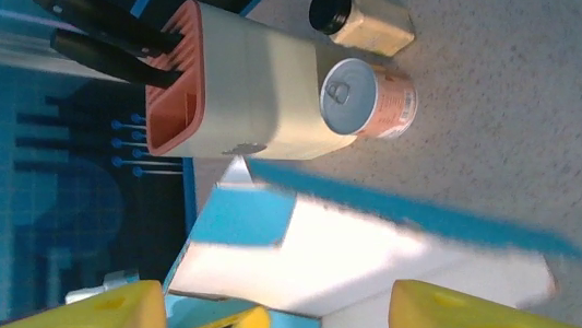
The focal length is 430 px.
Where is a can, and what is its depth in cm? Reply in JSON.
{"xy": [367, 100], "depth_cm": 39.7}
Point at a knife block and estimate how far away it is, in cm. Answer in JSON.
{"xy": [245, 95], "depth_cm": 39.1}
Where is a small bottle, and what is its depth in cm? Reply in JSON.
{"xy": [357, 19], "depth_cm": 38.1}
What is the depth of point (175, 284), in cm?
29.2
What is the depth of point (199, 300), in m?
0.31
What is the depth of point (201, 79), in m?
0.36
